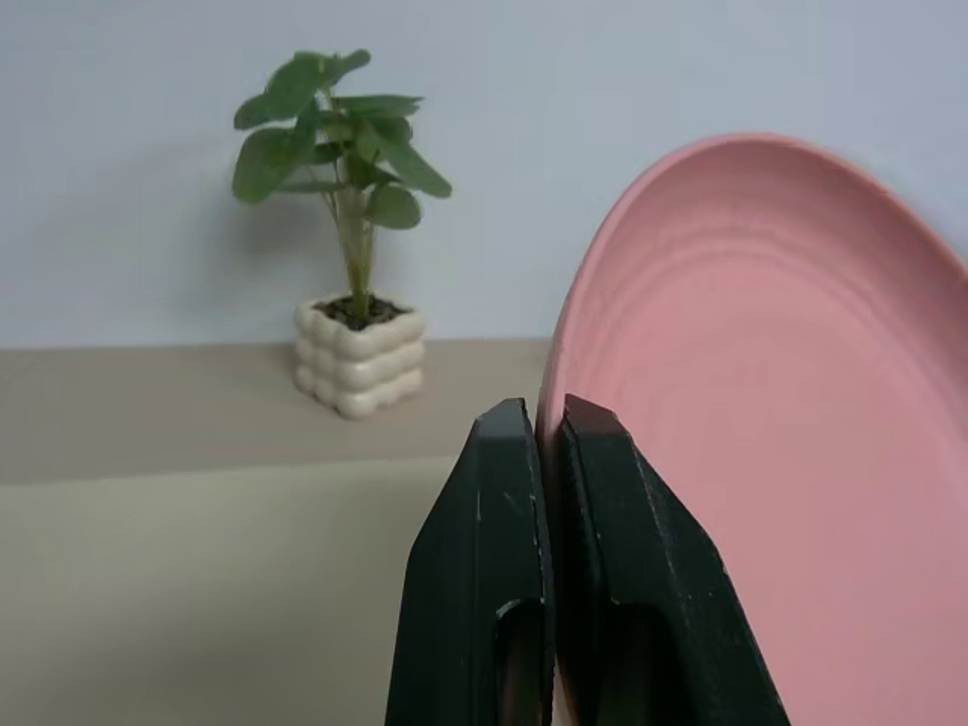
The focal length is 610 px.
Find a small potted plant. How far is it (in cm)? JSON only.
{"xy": [327, 144], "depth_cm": 46.6}
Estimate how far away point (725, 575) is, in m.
0.063
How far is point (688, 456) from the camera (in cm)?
13.5
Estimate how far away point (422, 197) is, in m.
0.595
